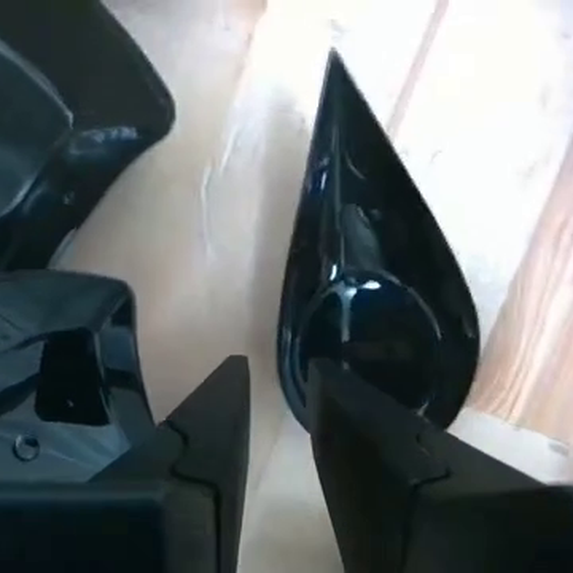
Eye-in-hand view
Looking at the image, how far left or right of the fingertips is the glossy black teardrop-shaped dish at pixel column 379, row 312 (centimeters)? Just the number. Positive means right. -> +2.4
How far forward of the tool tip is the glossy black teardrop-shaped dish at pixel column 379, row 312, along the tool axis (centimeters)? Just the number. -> 1.3
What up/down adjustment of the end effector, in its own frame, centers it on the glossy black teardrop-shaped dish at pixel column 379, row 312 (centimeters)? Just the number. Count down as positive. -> -0.8
